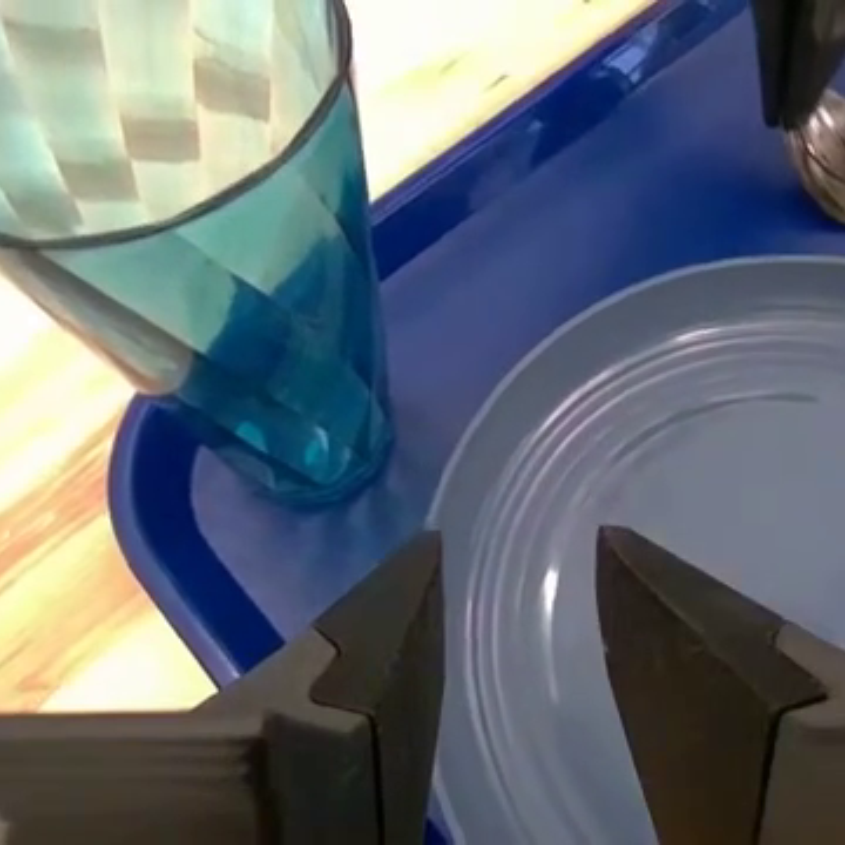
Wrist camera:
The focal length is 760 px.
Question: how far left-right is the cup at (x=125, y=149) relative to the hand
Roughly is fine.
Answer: 9 cm left

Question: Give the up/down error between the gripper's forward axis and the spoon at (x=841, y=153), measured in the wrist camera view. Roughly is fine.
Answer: 6 cm up

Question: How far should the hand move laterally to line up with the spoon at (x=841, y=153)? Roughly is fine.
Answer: 15 cm right

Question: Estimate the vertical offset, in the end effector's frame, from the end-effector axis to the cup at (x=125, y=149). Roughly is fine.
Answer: 6 cm up

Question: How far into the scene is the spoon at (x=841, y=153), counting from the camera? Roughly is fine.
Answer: roughly 31 cm

